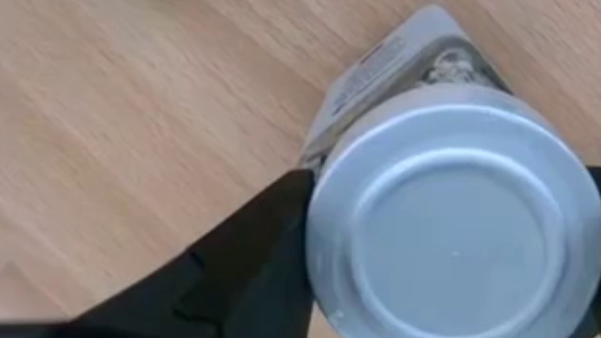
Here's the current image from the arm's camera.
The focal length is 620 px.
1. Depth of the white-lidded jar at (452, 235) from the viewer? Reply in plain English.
The depth of the white-lidded jar at (452, 235) is 88 mm.
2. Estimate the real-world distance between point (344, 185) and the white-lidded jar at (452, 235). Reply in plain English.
The 3D distance between point (344, 185) and the white-lidded jar at (452, 235) comes to 17 mm.
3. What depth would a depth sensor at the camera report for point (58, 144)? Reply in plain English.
The distance from the camera to point (58, 144) is 212 mm.
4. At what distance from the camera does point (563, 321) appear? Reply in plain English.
From the viewpoint of this photo, point (563, 321) is 90 mm away.
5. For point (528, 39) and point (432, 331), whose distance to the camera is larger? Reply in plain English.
Ranking point (528, 39) and point (432, 331) by depth, the farther comes out as point (528, 39).
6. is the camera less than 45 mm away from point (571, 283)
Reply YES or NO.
NO
